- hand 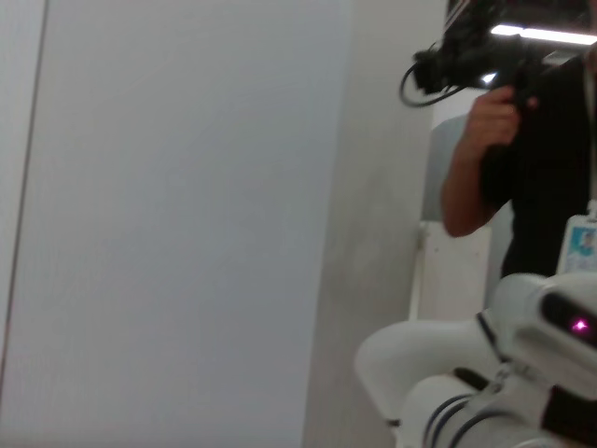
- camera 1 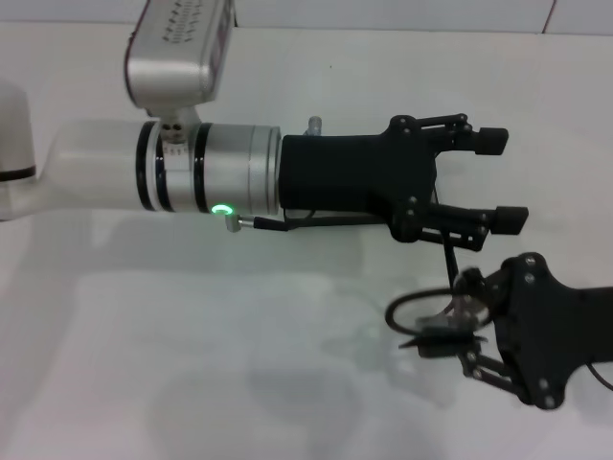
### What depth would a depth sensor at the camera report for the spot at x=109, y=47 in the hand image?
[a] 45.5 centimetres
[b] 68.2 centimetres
[b]

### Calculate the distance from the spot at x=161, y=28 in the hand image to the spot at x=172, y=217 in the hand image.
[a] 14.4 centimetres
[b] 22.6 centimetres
[b]

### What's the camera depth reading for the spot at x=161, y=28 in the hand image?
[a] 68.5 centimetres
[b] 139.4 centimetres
[a]

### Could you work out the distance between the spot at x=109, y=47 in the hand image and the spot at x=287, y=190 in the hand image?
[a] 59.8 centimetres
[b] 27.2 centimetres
[b]

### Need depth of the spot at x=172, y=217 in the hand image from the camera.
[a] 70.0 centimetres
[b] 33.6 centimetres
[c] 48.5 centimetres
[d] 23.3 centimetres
[a]

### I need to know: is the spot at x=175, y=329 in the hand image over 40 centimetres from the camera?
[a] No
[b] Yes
[b]

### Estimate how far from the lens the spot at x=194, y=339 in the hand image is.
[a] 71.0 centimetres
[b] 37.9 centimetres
[a]

